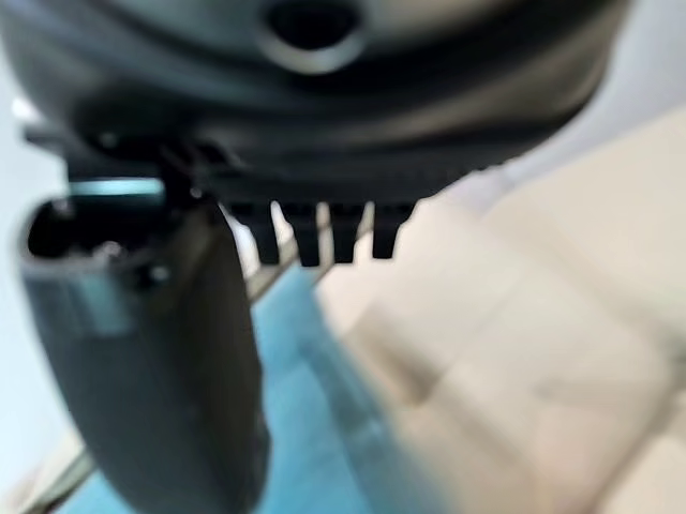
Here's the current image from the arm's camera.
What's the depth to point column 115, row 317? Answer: 0.064 m
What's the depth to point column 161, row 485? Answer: 0.090 m
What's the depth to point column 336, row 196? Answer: 0.081 m
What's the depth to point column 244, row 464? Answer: 0.103 m
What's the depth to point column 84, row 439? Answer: 0.083 m
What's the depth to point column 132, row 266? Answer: 0.061 m
